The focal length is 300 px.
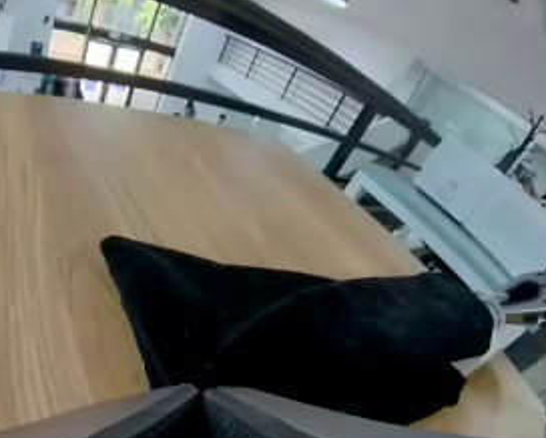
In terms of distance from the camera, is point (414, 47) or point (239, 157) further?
point (414, 47)

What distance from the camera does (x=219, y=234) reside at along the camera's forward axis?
12.36 inches

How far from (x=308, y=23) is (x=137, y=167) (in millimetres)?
7183

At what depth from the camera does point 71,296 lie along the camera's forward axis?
161 millimetres

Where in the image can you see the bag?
[328,328]

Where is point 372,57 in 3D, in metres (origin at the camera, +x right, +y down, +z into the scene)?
(1.993, -3.065, 5.611)

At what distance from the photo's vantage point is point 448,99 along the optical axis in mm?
5706

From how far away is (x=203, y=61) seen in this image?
7382 mm

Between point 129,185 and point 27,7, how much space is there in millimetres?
7372

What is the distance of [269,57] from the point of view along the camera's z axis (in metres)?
6.854

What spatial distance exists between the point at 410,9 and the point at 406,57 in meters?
0.865

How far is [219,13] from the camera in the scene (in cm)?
56.9

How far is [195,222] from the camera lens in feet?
1.012

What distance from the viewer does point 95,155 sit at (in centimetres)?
31.3

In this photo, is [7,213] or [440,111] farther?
[440,111]

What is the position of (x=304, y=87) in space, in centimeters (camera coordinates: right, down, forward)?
(72.8, -278.6, 638.1)

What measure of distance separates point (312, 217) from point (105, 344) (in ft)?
1.196

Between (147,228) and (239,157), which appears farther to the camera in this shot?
(239,157)
